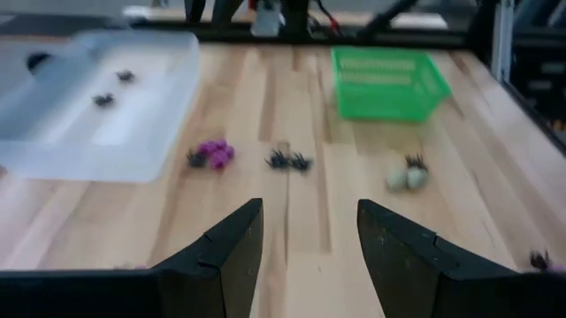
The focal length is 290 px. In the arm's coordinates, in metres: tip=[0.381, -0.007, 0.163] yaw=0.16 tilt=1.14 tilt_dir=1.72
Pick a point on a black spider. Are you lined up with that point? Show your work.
Black spider: pixel (416, 162)
Where the gripper would land if lowered vertically: below the picture
Offset right in the picture: about 0.156 m
Offset up in the picture: about 0.187 m
Picture right, in the arm's axes = (cos(yaw), sin(yaw)) = (cos(0.16), sin(0.16)) = (0.987, 0.159)
Picture up, in the arm's axes = (-sin(yaw), cos(yaw)) = (-0.159, 0.987)
Move = offset right * picture right + offset up * picture up = 0.156 * (0.987, 0.159) + 0.187 * (-0.159, 0.987) = (0.124, 0.209) m
New position = tip + move = (0.381, -0.007) + (0.124, 0.209) = (0.505, 0.202) m
Length of the move = sqrt(0.124^2 + 0.209^2) = 0.243 m
Lined up (within 0.02 m)? 0.243 >= 0.02, so no
